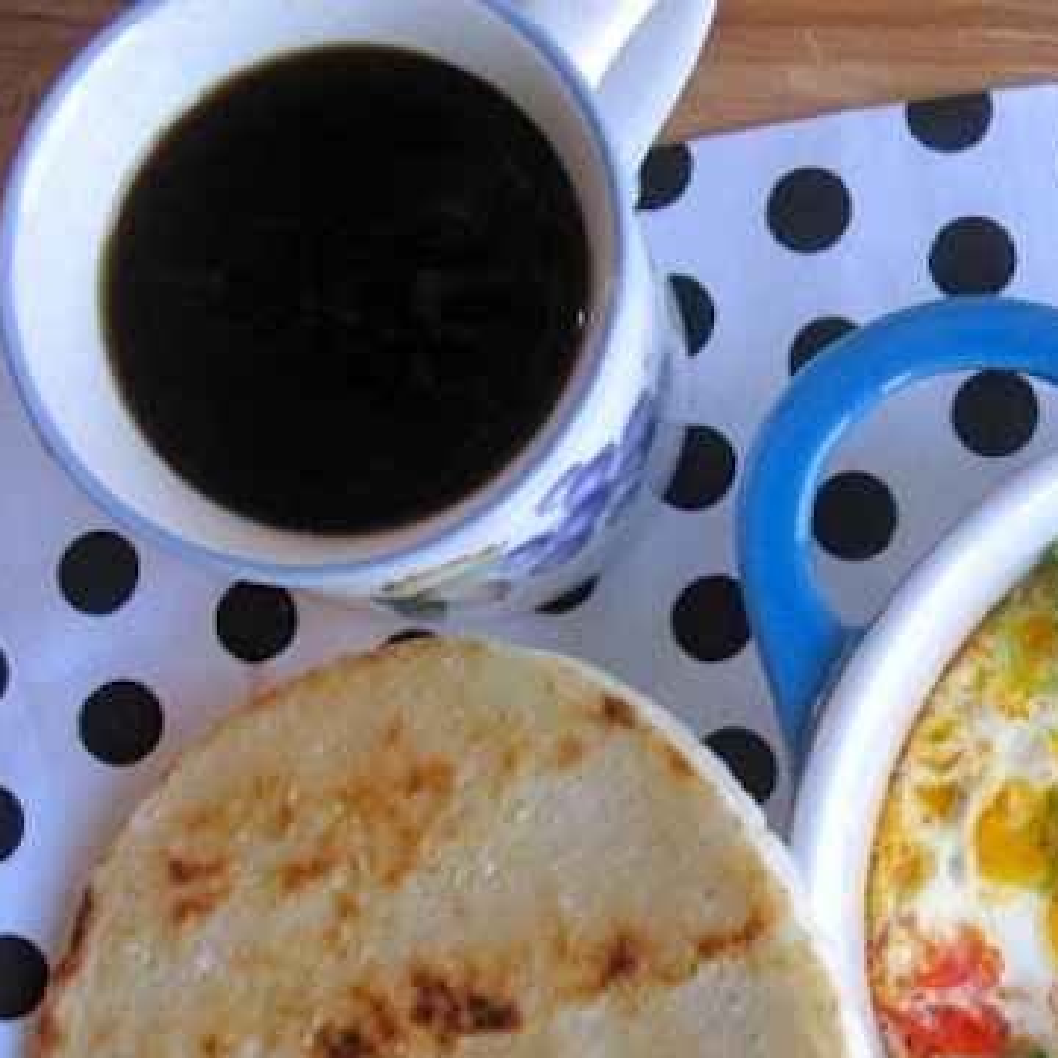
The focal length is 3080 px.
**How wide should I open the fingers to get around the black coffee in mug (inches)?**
The black coffee in mug: about 2.4 inches.

